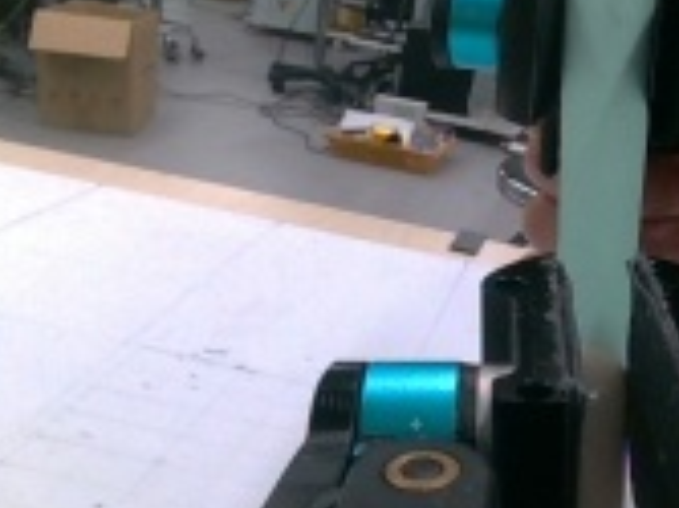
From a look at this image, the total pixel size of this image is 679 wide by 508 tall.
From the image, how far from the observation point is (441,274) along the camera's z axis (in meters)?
0.544

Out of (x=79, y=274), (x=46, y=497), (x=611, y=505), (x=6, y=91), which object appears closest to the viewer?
(x=611, y=505)

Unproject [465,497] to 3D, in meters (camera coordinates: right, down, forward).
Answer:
(0.009, 0.018, 0.064)

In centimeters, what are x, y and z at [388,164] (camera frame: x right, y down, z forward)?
(17.6, -30.2, 303.0)

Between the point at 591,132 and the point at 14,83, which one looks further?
the point at 14,83

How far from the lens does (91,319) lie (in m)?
0.448

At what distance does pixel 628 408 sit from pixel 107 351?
35.4 cm

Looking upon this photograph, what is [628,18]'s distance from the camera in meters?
0.122

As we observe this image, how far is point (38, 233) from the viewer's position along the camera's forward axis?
53.8 centimetres

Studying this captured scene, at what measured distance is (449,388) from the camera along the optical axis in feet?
0.265

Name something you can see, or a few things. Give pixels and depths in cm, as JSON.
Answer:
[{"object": "strip", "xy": [603, 111], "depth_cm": 11.5}]

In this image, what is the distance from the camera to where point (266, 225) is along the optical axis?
0.595m

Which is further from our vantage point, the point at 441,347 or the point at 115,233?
the point at 115,233

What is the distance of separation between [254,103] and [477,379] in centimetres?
361.9

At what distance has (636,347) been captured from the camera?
89 mm

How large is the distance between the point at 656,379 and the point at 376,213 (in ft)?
8.267

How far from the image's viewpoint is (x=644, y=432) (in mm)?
85
